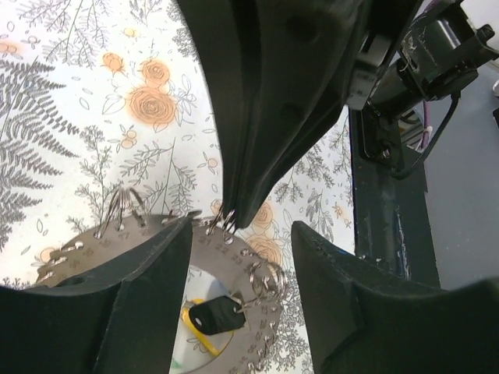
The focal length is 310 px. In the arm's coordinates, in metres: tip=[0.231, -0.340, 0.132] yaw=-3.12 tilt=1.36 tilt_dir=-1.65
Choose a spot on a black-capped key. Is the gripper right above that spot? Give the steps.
Black-capped key: pixel (214, 315)
Going straight down, the gripper lands at: (238, 228)
Error right in the picture ≈ 0.007 m (as if seen from straight overhead; perspective puts the point's pixel left of the landing spot)
Error up in the picture ≈ -0.037 m
Picture right, in the arm's axes = (cos(yaw), sin(yaw)) = (cos(-3.12), sin(-3.12)) = (-1.000, -0.022)
Picture up, in the arm's axes = (-sin(yaw), cos(yaw)) = (0.022, -1.000)
Move = error right × picture right + error up × picture up = 0.007 × (-1.000, -0.022) + (-0.037) × (0.022, -1.000) = (-0.008, 0.037) m
New position = tip + move = (0.231, -0.340) + (-0.008, 0.037) = (0.223, -0.303) m
Distance to move = √((-0.008)² + 0.037²) = 0.038 m
Lined up (within 0.02 m)? 0.038 ≥ 0.02, so no
